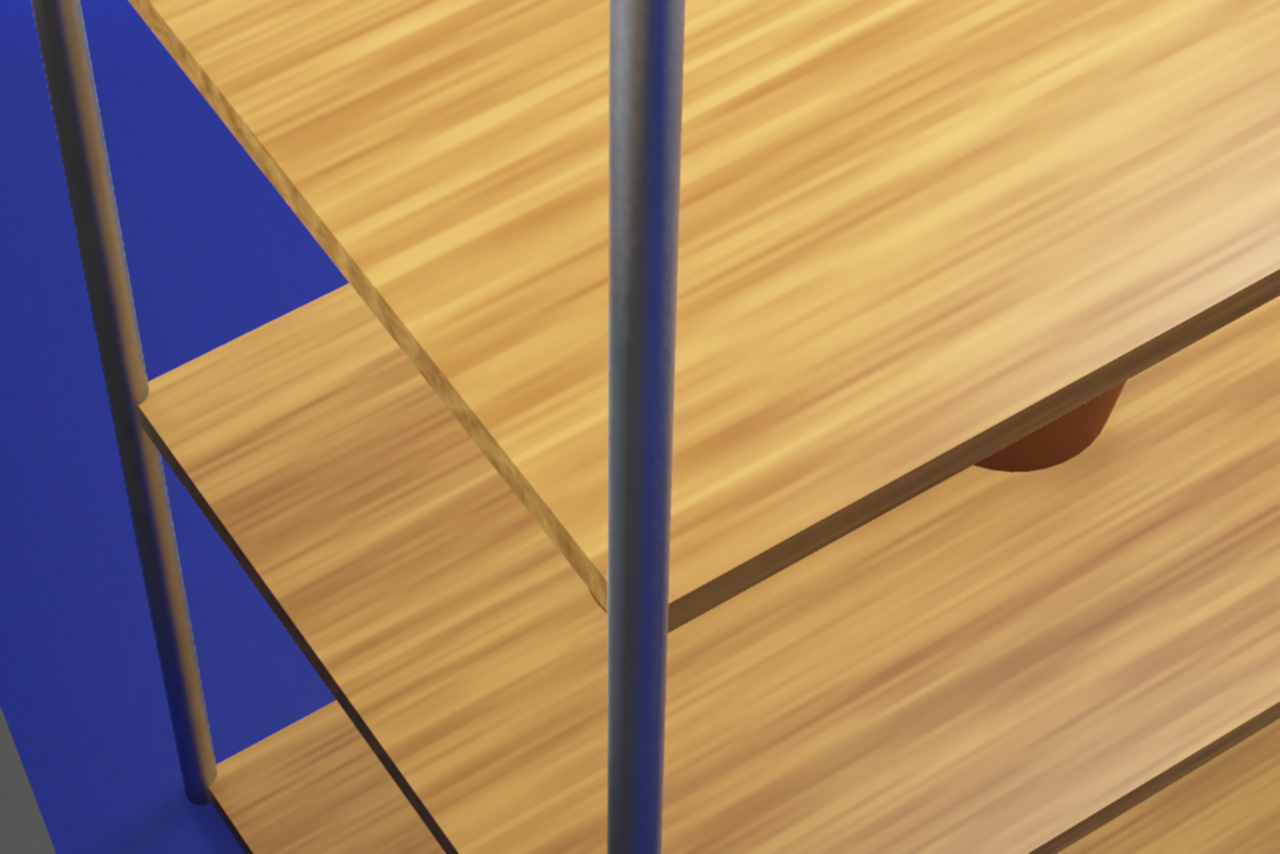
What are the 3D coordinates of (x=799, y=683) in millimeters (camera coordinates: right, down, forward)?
(43, 69, 899)

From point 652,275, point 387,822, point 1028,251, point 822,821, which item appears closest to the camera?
point 652,275

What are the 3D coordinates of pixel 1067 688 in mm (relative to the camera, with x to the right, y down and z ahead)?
(114, 70, 899)

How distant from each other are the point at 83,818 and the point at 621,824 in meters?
0.46

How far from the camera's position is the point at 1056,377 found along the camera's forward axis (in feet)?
2.28

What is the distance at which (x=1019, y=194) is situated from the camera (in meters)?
0.72

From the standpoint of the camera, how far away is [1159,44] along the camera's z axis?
2.468 ft

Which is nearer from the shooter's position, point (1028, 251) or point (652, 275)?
point (652, 275)

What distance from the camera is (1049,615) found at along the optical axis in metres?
0.91

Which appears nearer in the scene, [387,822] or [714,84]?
[714,84]

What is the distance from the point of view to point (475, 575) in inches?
36.19

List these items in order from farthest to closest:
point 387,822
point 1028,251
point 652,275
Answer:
1. point 387,822
2. point 1028,251
3. point 652,275

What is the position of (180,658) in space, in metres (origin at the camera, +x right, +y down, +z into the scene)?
(-0.145, 0.073, 1.058)

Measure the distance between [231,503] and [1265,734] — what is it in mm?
393

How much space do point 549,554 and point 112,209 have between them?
0.15m

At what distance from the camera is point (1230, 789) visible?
3.691 feet

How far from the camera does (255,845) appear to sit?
3.638 ft

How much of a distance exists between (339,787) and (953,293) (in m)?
0.47

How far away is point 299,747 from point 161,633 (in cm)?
10.1

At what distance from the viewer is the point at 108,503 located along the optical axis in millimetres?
1204

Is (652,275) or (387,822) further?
(387,822)

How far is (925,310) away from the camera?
2.316ft

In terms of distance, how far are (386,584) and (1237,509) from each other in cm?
23.7
